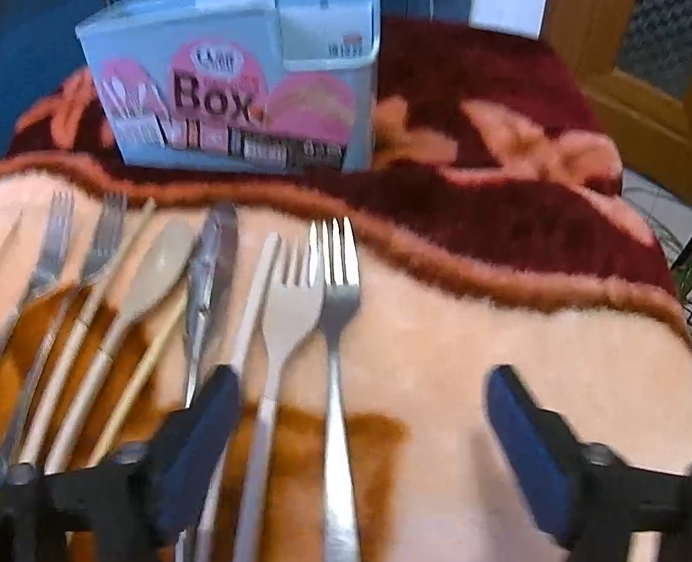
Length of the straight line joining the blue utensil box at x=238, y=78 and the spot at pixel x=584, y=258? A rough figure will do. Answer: around 21 centimeters
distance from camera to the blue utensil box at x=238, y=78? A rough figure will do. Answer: around 20 centimeters
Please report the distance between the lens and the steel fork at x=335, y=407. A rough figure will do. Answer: around 15 centimeters
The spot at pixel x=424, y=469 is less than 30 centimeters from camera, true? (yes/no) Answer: yes
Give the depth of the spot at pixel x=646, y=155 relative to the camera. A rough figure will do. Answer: around 107 centimeters
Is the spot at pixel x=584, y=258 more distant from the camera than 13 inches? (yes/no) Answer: no
